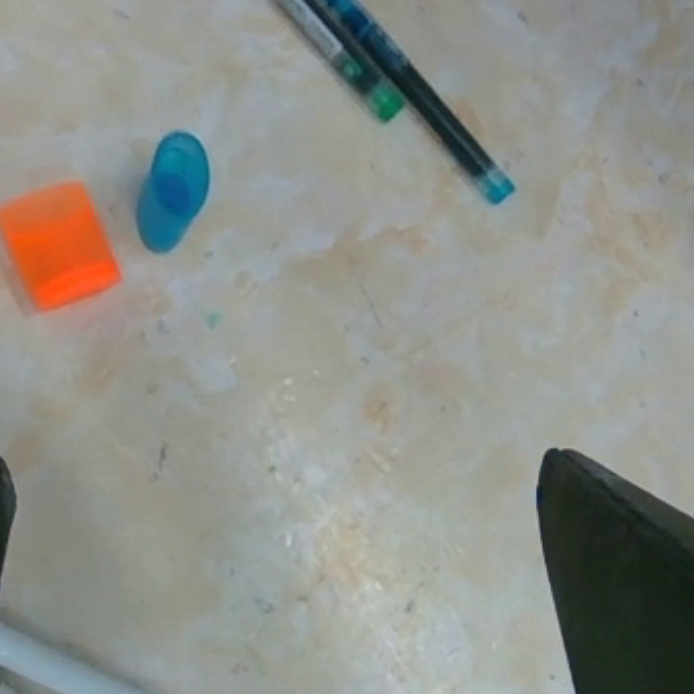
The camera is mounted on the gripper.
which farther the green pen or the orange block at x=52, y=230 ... the green pen
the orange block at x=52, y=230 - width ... 0.026 metres
